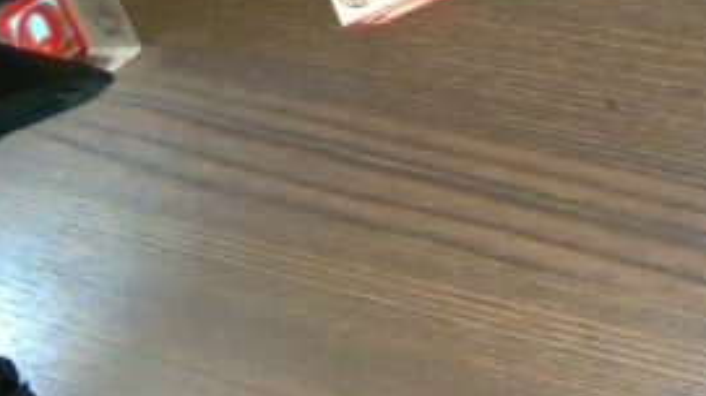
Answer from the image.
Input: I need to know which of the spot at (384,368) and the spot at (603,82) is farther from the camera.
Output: spot at (384,368)
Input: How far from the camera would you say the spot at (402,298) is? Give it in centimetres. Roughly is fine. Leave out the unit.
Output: 29
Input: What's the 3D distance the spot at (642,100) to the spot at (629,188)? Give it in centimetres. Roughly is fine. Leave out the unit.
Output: 3
